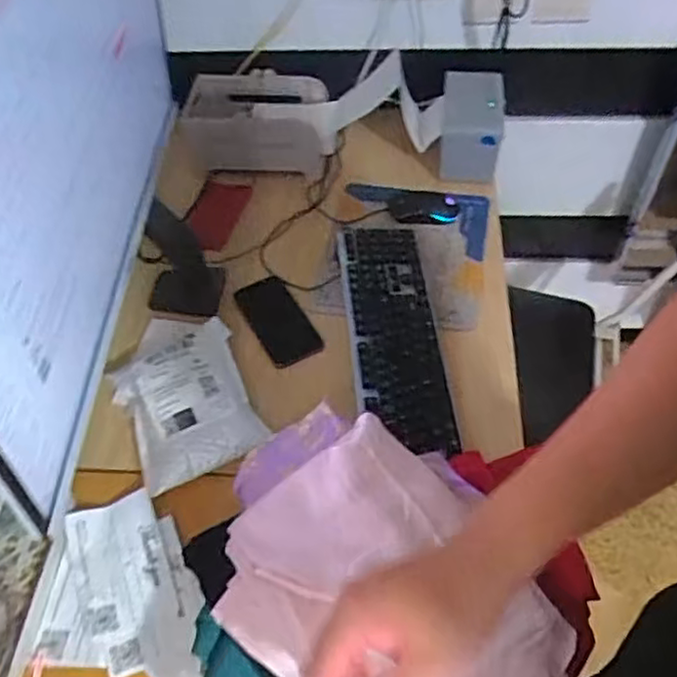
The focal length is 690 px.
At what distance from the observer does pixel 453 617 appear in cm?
41.0

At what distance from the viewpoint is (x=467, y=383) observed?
3.021 feet

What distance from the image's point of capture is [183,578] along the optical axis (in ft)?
2.408

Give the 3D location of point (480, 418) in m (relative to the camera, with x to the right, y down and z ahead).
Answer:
(0.184, 0.103, 0.893)

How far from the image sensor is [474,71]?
121.5 cm

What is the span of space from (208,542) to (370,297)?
0.429 m

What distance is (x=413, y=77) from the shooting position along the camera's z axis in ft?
4.037

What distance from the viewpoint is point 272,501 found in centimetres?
60.3

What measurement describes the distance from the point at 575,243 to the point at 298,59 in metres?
0.749

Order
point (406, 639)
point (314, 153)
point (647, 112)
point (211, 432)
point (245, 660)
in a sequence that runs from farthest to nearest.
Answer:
point (647, 112), point (314, 153), point (211, 432), point (245, 660), point (406, 639)

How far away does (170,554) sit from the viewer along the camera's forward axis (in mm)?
755

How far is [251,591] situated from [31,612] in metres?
0.332

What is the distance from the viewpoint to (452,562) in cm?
42.9

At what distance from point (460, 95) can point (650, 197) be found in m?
0.481

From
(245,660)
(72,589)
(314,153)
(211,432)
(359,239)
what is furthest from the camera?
(314,153)

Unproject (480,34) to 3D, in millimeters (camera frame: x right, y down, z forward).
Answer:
(256, -549, 1244)

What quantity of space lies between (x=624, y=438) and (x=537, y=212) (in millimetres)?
1105

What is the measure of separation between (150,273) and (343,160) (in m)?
0.410

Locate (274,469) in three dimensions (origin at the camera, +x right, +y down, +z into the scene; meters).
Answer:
(-0.065, 0.134, 0.705)

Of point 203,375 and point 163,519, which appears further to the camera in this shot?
point 203,375

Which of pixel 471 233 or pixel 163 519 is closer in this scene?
pixel 163 519

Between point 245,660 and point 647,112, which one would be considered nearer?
point 245,660

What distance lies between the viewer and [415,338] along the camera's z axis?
945 mm
